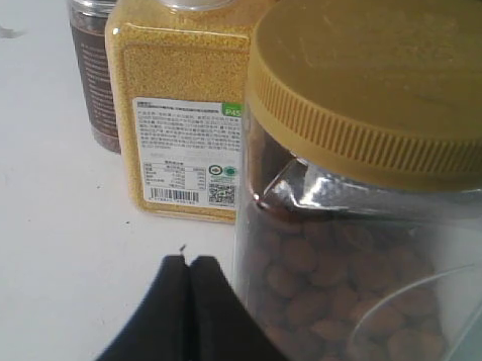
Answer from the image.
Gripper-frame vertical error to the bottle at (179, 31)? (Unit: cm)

Up 4.7 centimeters.

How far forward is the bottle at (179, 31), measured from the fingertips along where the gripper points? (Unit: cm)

Approx. 12.3 centimeters.

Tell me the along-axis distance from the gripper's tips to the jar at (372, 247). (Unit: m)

Approx. 0.034 meters.

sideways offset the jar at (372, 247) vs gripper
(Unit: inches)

Right 2.2 inches.

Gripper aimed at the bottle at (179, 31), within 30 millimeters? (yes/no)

No.

